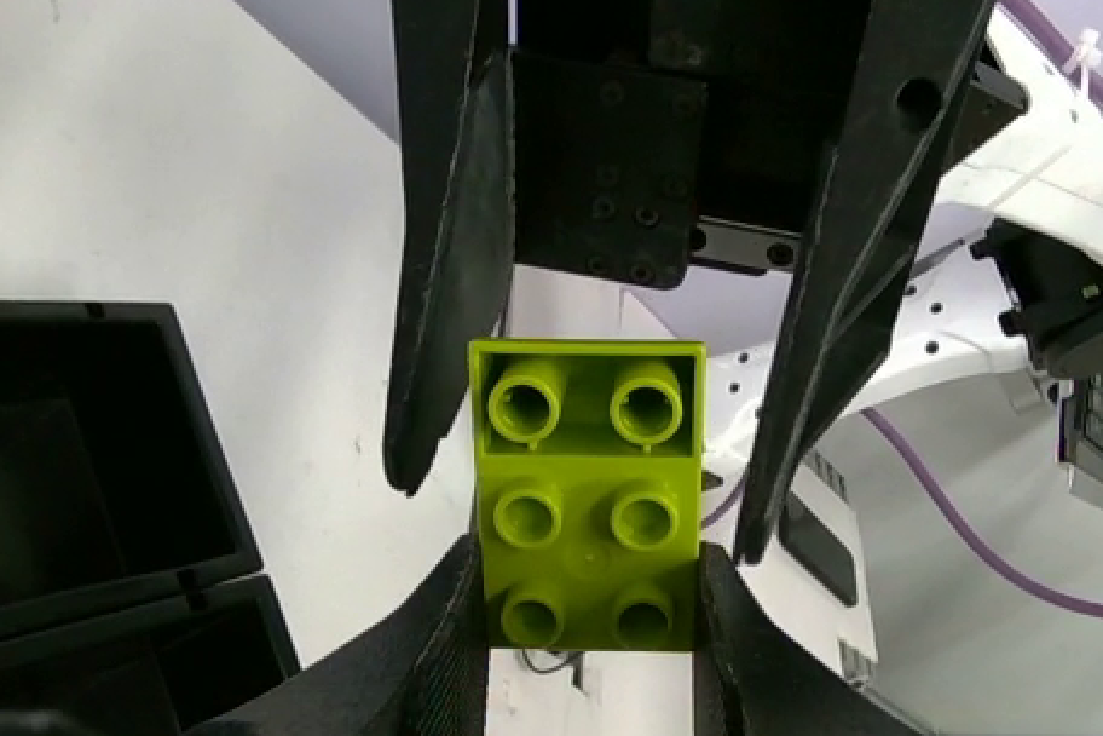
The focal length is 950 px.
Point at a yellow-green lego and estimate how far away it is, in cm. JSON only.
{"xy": [586, 427], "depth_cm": 13.3}
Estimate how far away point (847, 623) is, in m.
1.05
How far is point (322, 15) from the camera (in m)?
0.66
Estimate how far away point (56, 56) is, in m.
0.49
